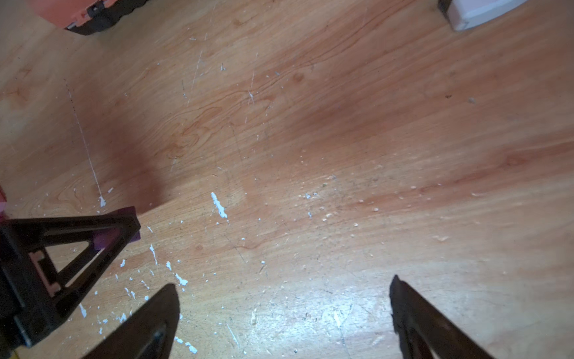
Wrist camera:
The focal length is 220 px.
Q: How long would a straight line from the purple block @ (103, 242) to the spot at pixel (49, 348) be?
A: ~0.291 m
Q: Order the purple block @ (103, 242) and the spot at pixel (67, 152) by distance to the camera: which is closest?
A: the purple block @ (103, 242)
Q: What's the range from the camera to the spot at pixel (424, 102)?
A: ~0.159 m
Q: Is distance camera to the spot at pixel (49, 348) smaller than 0.15 m? Write 1 for yes and 0 for no.
A: 0
Q: Which is nearer to the camera, would you say: the spot at pixel (355, 348) or the spot at pixel (132, 65)?
A: the spot at pixel (355, 348)
